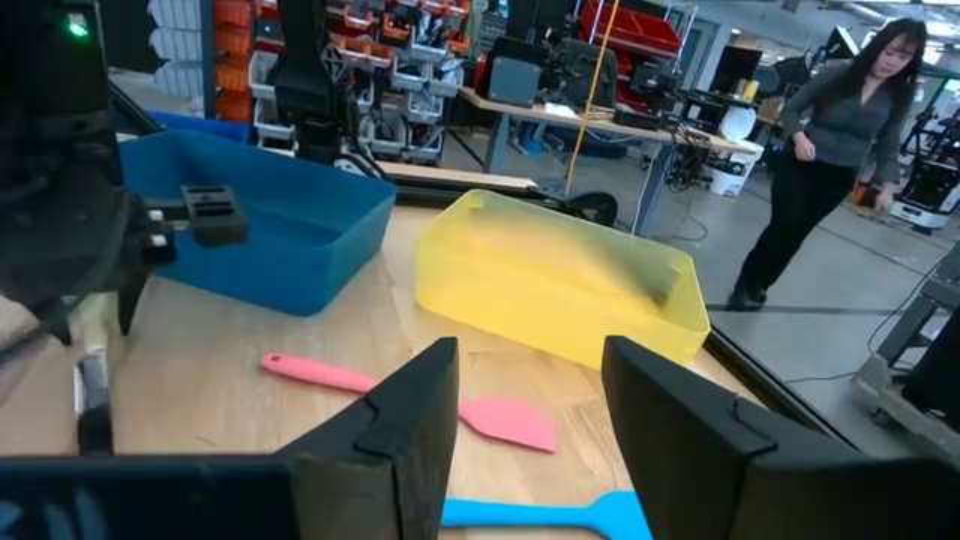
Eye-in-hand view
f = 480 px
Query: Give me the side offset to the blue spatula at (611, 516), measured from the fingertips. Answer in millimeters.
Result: Right by 65 millimetres
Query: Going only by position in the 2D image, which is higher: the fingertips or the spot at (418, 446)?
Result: The fingertips
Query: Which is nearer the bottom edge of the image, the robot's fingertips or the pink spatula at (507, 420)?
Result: The pink spatula at (507, 420)
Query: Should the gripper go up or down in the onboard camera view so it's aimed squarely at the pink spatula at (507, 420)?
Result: Down
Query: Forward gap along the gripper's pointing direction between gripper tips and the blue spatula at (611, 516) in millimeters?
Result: 118 millimetres
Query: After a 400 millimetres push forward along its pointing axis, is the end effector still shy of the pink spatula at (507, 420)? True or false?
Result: False
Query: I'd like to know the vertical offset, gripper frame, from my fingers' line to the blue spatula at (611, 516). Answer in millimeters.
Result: Down by 178 millimetres
